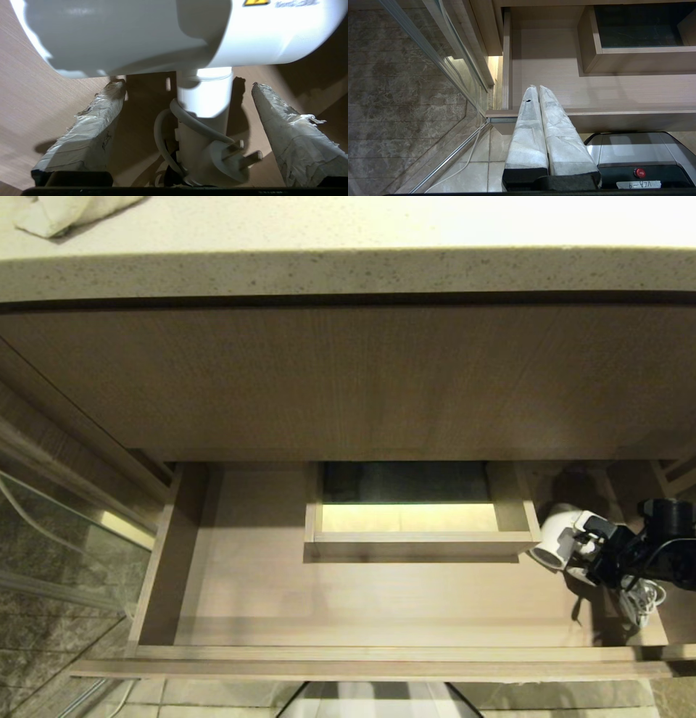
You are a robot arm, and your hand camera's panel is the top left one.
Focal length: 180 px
(1) is the spot at pixel (324, 60) more distant from the lens than the spot at pixel (267, 162)
a: No
b: Yes
Solution: a: No
(2) how far between the spot at pixel (171, 146) and the spot at pixel (121, 181)
a: 6.0 cm
b: 3.4 cm
Solution: a: 6.0 cm
(3) Is it more than 30 cm from the camera to the spot at pixel (171, 146)?
a: Yes
b: No
Solution: b: No
(4) Kindly provide the distance between the spot at pixel (256, 122) and the spot at pixel (331, 115).
a: 4.8 cm
b: 2.8 cm
c: 8.2 cm
Solution: c: 8.2 cm
